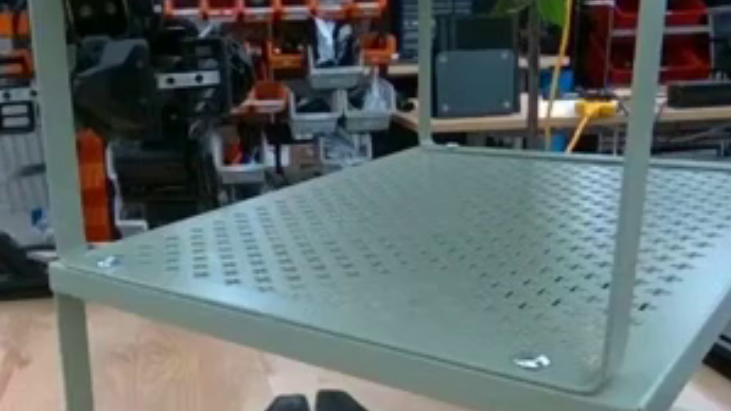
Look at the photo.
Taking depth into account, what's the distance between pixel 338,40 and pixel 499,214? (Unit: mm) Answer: 2353 millimetres
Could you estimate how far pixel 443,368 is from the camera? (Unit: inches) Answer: 8.8 inches
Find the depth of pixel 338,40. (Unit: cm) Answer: 267.9 centimetres
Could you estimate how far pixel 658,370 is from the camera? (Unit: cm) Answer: 22.1 centimetres
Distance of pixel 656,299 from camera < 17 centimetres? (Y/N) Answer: N
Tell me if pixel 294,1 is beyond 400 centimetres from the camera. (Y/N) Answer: N
